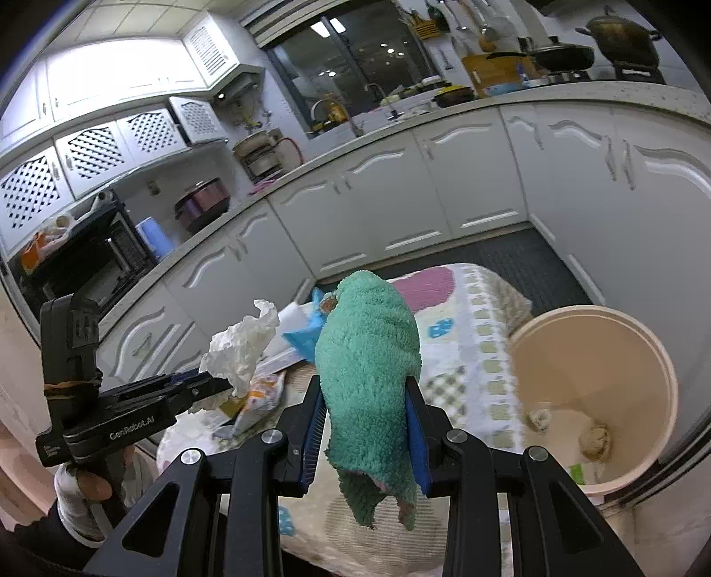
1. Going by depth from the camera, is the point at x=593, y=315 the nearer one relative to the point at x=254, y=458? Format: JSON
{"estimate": false}
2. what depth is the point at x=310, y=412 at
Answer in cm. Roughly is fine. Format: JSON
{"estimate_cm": 9}
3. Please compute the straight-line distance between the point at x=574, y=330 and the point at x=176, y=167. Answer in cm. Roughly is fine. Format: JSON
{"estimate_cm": 199}
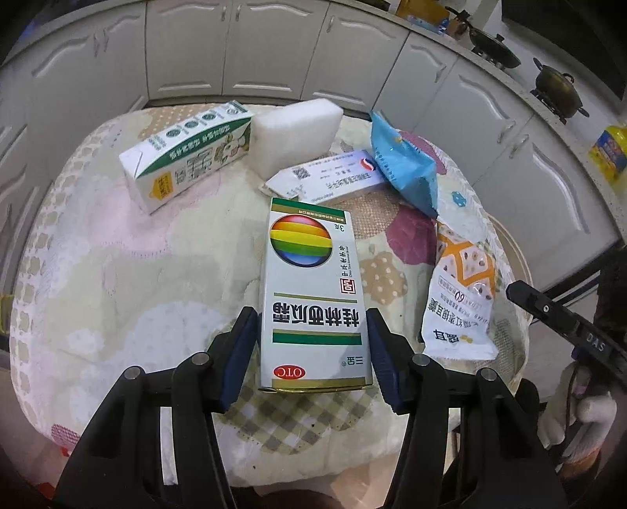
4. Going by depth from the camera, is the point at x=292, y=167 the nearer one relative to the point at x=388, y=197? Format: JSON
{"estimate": true}
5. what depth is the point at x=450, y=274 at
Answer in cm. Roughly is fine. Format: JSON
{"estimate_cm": 17}
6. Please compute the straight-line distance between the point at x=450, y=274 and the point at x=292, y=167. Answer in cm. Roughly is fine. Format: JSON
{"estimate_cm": 16}
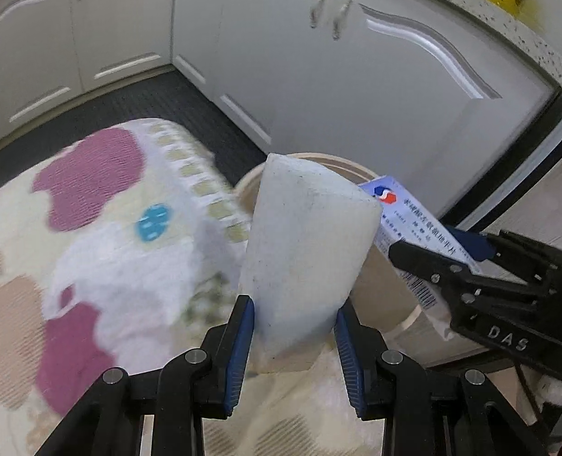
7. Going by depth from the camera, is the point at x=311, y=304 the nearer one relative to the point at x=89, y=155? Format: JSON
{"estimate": true}
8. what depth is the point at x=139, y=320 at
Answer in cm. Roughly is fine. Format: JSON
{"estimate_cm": 17}
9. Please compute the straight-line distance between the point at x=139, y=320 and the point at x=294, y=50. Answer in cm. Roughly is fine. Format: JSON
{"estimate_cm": 68}
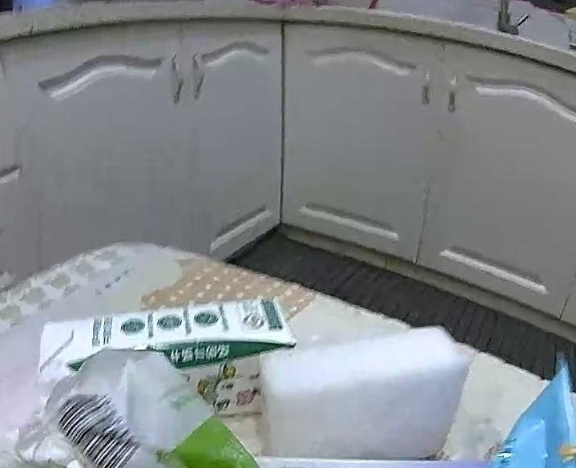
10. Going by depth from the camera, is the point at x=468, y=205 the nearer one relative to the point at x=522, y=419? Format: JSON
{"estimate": false}
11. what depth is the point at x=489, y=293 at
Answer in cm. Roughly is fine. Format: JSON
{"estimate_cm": 136}
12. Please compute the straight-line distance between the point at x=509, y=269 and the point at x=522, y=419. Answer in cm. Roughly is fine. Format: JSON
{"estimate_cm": 125}
